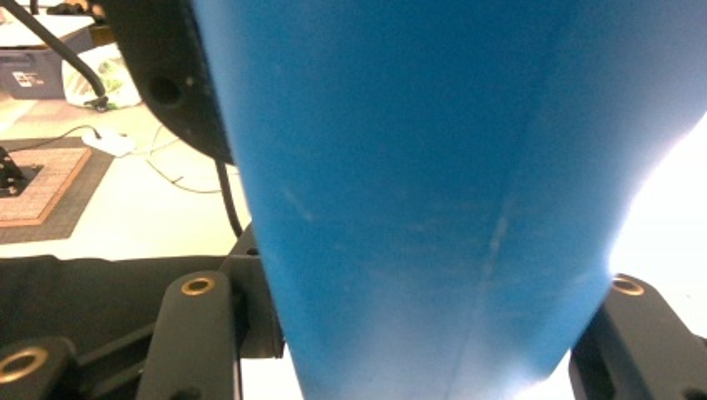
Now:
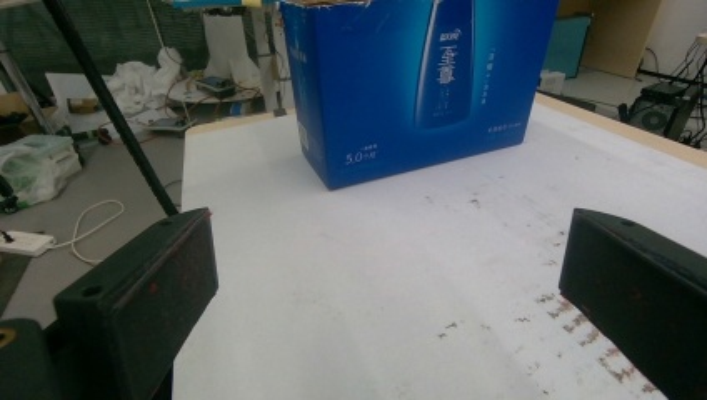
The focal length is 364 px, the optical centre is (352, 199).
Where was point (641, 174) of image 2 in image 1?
out of view
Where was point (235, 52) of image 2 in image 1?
out of view
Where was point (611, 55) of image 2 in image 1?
out of view
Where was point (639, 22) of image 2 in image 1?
out of view
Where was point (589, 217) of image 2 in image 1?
on the gripper
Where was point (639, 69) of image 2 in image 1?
out of view
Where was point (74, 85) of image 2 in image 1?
out of view
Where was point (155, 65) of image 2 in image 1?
out of view
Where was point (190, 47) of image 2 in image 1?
out of view
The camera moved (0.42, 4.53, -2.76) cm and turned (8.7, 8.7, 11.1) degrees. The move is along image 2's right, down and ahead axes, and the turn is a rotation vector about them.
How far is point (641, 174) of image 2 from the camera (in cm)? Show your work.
In image 1: out of view, so can't triangulate
Depth by eye ~ 36.6 cm
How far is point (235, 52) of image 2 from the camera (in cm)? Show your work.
In image 1: out of view, so can't triangulate
Depth by eye ~ 267.7 cm
